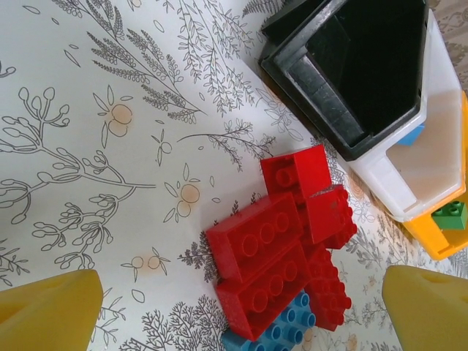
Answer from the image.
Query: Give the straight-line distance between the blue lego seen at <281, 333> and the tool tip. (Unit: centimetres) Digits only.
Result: 10.7
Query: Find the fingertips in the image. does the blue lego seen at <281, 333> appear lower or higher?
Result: lower
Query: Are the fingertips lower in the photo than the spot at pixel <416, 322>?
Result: no
